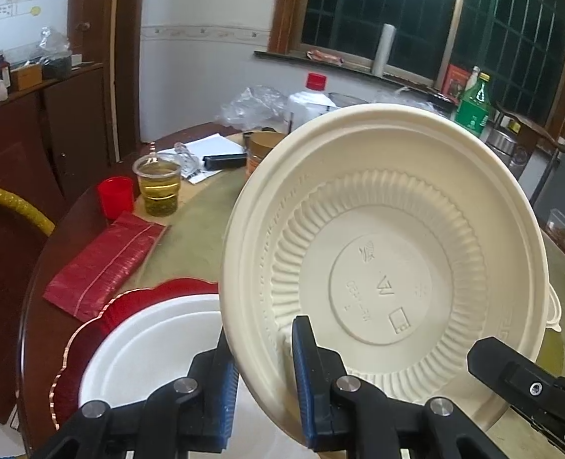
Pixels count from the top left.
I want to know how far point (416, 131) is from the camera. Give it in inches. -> About 4.8 inches from the camera.
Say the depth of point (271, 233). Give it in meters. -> I'd estimate 0.117 meters.
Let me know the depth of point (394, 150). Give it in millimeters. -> Around 130 millimeters.
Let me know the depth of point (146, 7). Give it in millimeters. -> Somewhere near 1299 millimeters.
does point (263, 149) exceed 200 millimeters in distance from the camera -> Yes.
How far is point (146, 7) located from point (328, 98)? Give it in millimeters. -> The distance is about 1614 millimeters.
